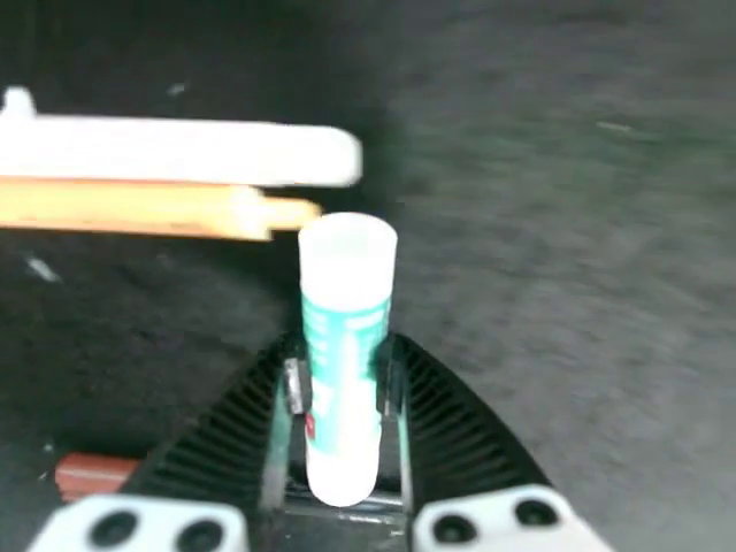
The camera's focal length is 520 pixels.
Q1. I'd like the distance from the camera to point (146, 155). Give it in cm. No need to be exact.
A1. around 12 centimetres

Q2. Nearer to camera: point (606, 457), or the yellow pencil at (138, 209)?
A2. the yellow pencil at (138, 209)

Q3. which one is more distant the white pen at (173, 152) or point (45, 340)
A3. point (45, 340)

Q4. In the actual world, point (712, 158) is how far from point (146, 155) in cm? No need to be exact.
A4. around 13 centimetres

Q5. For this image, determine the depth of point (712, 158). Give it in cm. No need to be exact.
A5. around 12 centimetres

